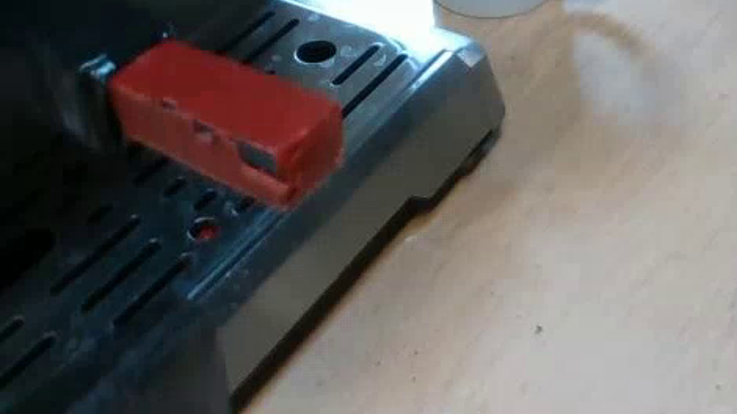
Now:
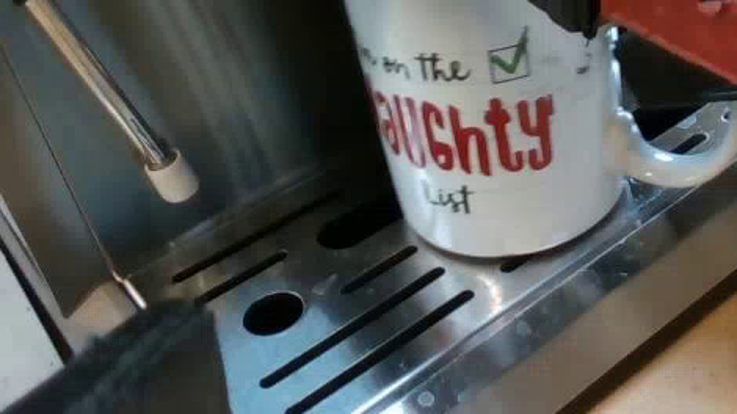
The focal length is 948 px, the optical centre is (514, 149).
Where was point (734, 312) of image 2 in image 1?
[349, 306]
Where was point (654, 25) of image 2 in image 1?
[167, 146]
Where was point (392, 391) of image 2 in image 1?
out of view
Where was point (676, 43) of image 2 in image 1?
[188, 162]
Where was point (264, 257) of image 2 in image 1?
out of view
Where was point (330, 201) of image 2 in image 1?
out of view
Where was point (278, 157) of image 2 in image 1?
out of view
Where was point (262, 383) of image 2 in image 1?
out of view
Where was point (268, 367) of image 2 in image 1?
out of view
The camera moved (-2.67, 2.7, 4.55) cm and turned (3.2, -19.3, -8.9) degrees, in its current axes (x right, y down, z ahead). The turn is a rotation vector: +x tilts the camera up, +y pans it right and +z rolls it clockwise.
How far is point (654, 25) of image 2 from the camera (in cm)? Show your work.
Match in image 1: (167, 146)
Lens distortion: small
With the camera's turn undone = (167, 146) rotated by (-3.2, 19.3, 8.9) degrees = (500, 171)
Parallax in x = 500 − 654 = -154 px
Pixels from centre = 500 − 514 = -14 px
Depth = (focal length × move right − pixels from centre × move ahead) / parallax = (948 × (-2.67) − (-14) × 4.55) / (-154) = (-2531.16 − (-63.7)) / (-154) = -2467.46 / (-154) = 16.0 cm
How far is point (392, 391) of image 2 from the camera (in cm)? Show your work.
Match in image 1: out of view, so can't triangulate
Depth by eye ≈ 27.3 cm
